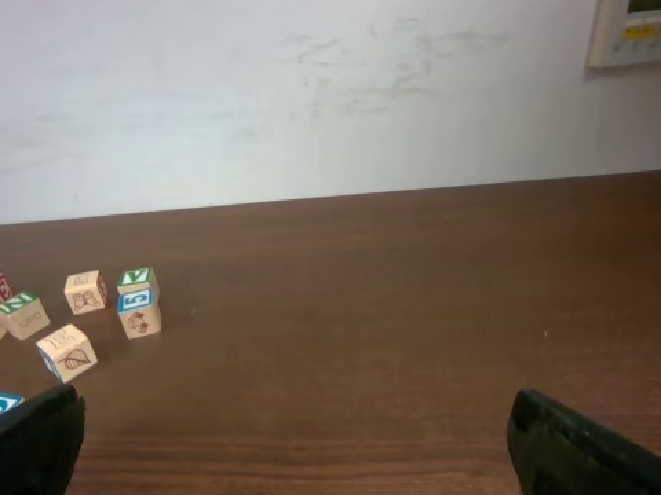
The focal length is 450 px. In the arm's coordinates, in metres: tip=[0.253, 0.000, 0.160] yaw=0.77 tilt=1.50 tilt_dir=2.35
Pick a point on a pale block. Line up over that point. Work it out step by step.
Pale block: pixel (66, 348)
Spot straight below the gripper: below the image
Offset right in the image ≈ -0.196 m
Offset up in the image ≈ 0.201 m
Image right, in the arm's axes = (cos(yaw), sin(yaw)) = (cos(0.77), sin(0.77)) = (0.718, 0.696)
Image up, in the arm's axes = (-sin(yaw), cos(yaw)) = (-0.696, 0.718)
Move = offset right × image right + offset up × image up = -0.196 × (0.718, 0.696) + 0.201 × (-0.696, 0.718) = (-0.281, 0.008) m
Target = tip + move = (0.253, 0.000) + (-0.281, 0.008) = (-0.028, 0.008) m
Distance to move = √((-0.281)² + 0.008²) = 0.281 m
Lined up before the move (within 0.02 m)? 0.281 ≥ 0.02, so no
